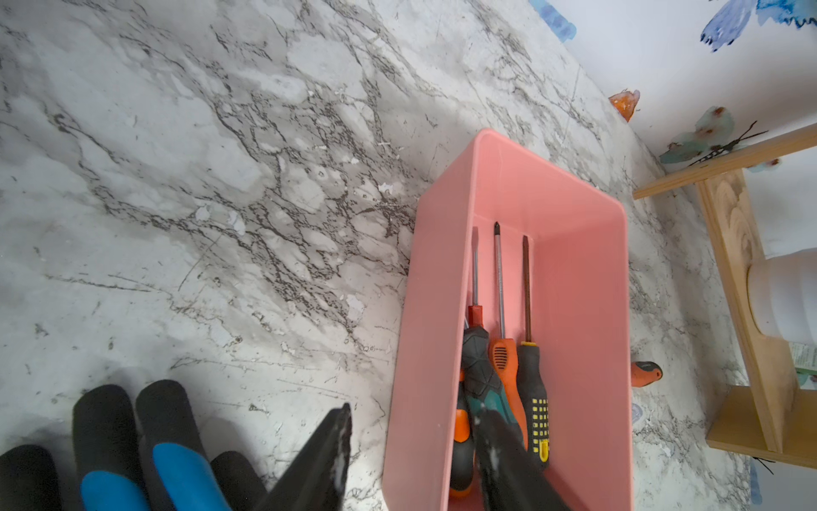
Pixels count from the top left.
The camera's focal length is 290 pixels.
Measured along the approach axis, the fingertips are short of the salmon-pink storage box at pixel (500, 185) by 15 centimetres.
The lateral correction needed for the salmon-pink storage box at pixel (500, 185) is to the right.
